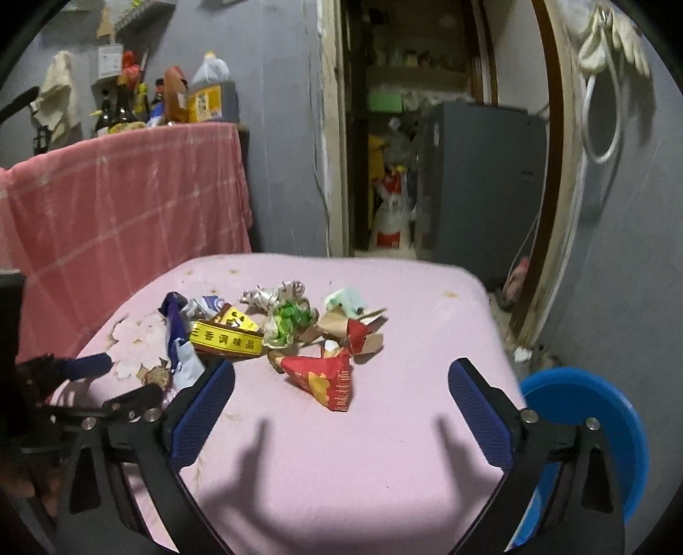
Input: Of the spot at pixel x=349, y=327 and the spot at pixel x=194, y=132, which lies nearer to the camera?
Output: spot at pixel x=349, y=327
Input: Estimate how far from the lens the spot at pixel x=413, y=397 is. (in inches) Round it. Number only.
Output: 6
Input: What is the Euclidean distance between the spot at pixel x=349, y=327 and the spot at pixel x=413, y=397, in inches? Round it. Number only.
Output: 3
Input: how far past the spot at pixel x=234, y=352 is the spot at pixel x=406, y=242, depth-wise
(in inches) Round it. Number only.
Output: 56
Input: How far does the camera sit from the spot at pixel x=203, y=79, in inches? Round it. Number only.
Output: 18
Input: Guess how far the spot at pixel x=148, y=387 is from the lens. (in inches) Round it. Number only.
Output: 5
